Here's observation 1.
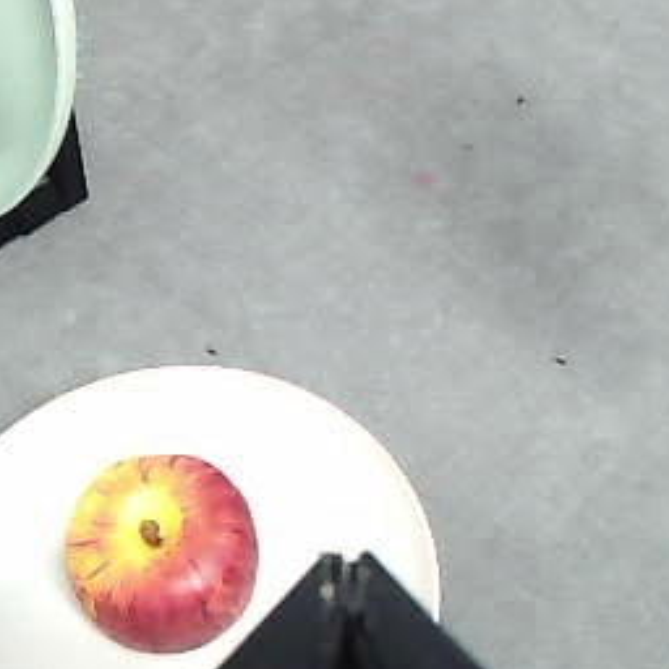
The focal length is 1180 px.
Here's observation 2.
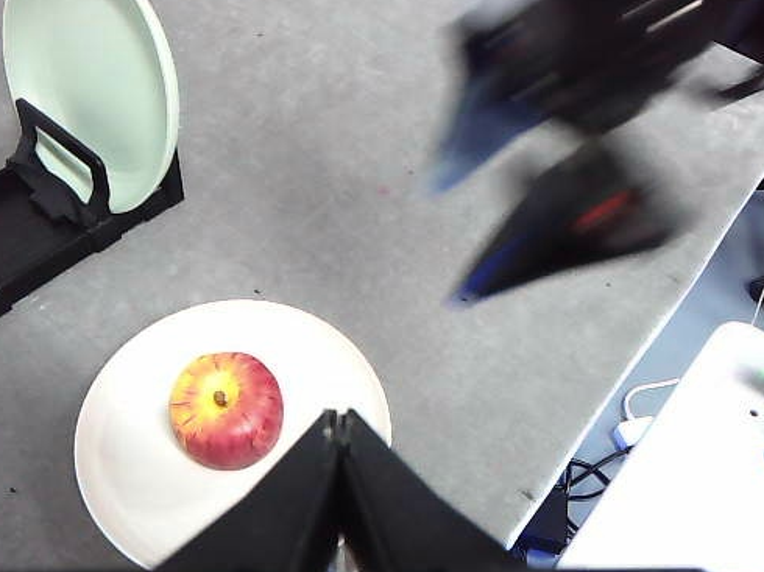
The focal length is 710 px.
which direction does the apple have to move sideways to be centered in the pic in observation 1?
right
